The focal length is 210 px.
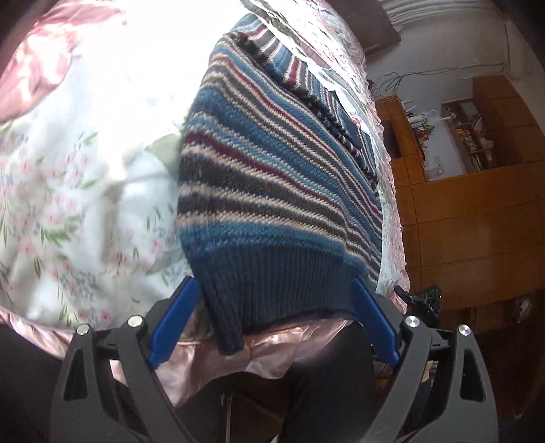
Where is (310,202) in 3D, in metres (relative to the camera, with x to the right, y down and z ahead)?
(0.042, -0.025, 0.240)

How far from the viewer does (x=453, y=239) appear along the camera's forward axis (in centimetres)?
128.2

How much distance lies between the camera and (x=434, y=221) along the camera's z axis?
1.441 meters

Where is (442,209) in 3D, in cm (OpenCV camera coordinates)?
(147.6, -13.0, 140.3)

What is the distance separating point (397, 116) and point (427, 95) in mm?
661

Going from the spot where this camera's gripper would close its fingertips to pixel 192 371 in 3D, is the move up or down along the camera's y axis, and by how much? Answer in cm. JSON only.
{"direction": "down", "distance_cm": 8.5}

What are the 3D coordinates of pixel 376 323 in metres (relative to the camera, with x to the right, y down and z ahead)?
(0.046, 0.045, 0.080)

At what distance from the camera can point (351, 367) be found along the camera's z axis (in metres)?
0.301

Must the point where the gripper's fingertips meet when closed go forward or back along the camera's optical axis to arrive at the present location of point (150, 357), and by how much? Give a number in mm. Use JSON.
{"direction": "back", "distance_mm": 73}

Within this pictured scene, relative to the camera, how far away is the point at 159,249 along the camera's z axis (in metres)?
0.121

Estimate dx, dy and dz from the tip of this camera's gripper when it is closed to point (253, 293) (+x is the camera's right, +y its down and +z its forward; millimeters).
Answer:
(-16, 21, 34)

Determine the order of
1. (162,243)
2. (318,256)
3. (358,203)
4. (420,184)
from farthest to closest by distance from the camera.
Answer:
(420,184), (358,203), (318,256), (162,243)

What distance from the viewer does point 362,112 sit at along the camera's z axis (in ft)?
2.193

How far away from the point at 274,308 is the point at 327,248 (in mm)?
105

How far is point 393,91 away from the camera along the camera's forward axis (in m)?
1.824

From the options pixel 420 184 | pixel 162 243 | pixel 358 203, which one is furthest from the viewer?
pixel 420 184

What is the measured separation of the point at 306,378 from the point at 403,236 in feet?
5.630

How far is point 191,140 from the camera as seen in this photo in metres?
0.126

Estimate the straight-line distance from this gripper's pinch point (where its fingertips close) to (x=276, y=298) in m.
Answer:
0.063

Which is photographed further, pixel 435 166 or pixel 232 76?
pixel 435 166

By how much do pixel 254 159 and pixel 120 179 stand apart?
0.116 m

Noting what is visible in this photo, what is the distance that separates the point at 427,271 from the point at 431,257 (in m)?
0.116

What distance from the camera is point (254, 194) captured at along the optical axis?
0.175 meters

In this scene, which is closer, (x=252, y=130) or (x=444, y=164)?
(x=252, y=130)

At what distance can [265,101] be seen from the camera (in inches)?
9.13

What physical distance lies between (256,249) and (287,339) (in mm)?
116

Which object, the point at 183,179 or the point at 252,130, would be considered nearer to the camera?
the point at 183,179
